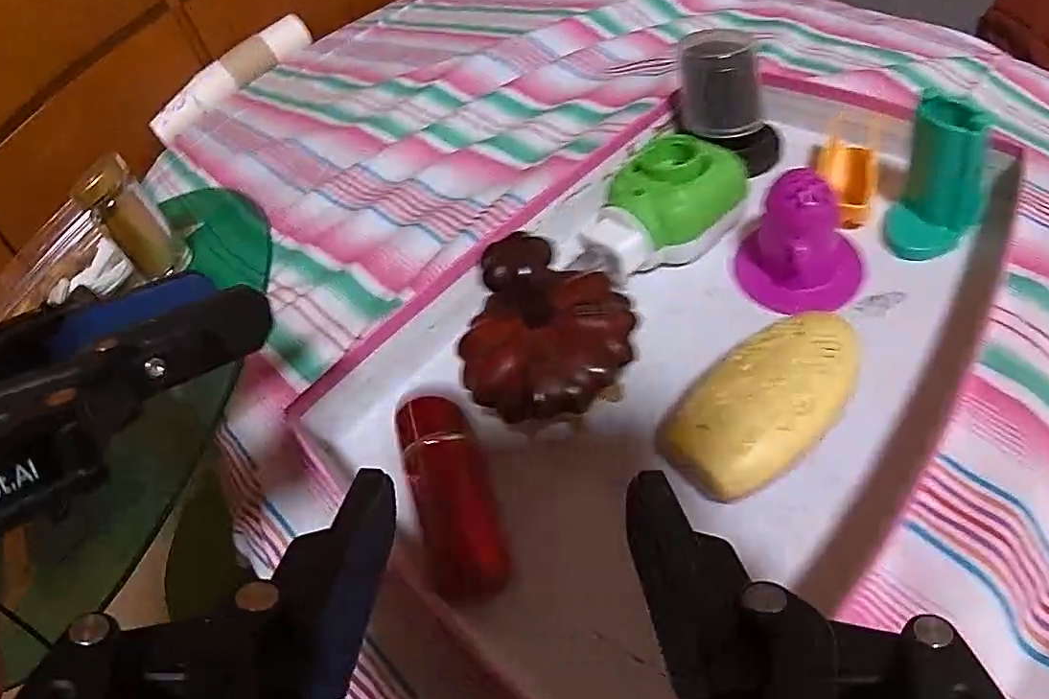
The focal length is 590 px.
[request] Suppose the picture is drawn on a screen starting at its bottom row. Which shows up first, the red tube or the brown pumpkin?
[A] the brown pumpkin [B] the red tube
[reply] B
[request] In a top-to-bottom list of what's in the photo, would the red tube be placed after the brown pumpkin?
[A] no [B] yes
[reply] B
